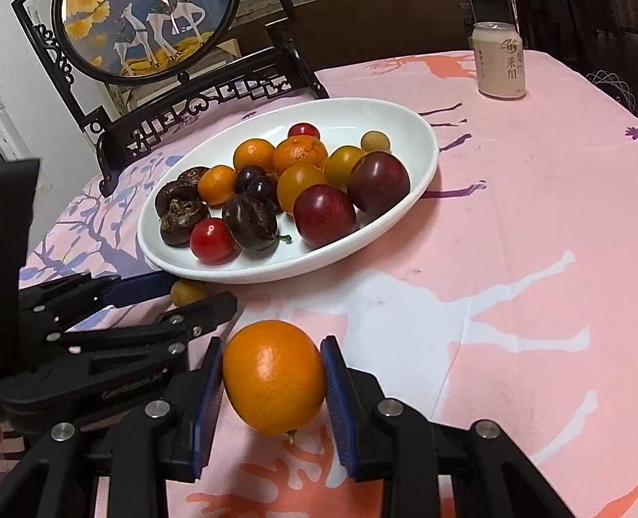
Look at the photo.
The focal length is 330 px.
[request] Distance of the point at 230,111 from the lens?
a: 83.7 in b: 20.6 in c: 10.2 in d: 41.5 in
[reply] b
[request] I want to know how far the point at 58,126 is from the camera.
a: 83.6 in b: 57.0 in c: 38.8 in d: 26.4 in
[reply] c
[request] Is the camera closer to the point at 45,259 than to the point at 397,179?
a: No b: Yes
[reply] a
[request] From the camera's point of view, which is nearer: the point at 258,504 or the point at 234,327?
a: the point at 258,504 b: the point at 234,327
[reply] a
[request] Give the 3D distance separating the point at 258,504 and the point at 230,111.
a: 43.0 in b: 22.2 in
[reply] b
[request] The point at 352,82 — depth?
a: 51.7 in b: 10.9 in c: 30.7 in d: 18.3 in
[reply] d
